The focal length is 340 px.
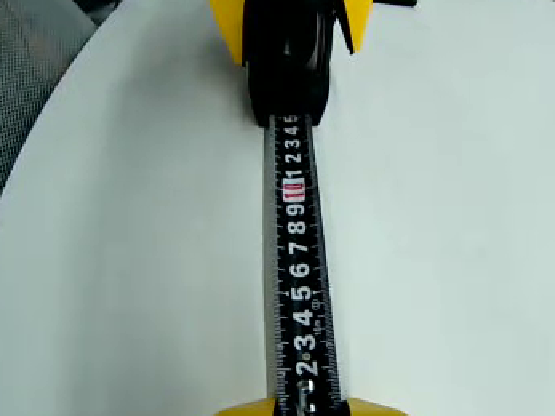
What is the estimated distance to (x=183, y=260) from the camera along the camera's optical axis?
15.3cm

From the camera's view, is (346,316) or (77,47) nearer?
(346,316)

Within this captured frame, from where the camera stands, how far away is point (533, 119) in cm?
20.0

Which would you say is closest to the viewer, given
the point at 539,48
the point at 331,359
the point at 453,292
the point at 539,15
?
the point at 331,359

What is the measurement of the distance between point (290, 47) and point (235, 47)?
3.9 centimetres

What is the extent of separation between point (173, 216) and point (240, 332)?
6.8cm

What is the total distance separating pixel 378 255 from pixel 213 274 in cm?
7.6

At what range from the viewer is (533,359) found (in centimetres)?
11.5

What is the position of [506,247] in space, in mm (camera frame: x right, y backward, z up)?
(119, -147, -18)

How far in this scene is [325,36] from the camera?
15.6 centimetres

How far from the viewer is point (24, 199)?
181 millimetres

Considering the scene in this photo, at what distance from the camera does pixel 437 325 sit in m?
0.130

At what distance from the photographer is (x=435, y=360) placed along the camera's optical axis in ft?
0.400

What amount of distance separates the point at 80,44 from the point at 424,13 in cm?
36.1

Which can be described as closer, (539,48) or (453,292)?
(453,292)

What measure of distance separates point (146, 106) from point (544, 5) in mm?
637

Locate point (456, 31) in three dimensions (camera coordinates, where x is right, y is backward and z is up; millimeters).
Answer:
(167, -265, 179)

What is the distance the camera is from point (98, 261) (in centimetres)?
15.5

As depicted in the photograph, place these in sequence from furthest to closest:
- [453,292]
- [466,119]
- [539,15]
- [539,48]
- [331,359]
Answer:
[539,15] > [539,48] > [466,119] > [453,292] > [331,359]

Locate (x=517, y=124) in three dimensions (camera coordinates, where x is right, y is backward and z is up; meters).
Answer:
(0.171, -0.196, 0.067)

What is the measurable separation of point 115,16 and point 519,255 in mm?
434

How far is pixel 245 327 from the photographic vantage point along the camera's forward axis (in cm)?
13.6
